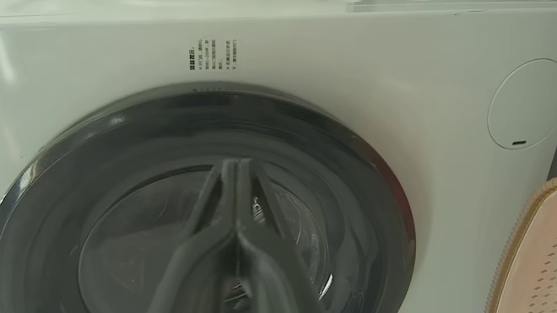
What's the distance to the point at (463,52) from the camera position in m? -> approx. 0.459 metres
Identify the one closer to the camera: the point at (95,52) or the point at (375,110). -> the point at (95,52)
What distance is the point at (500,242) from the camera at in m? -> approx. 0.586 metres
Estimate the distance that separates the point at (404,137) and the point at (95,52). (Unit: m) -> approx. 0.340 metres
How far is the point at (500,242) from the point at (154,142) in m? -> approx. 0.483 metres
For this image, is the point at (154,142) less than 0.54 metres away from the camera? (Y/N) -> Y
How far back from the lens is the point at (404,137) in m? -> approx. 0.486 metres
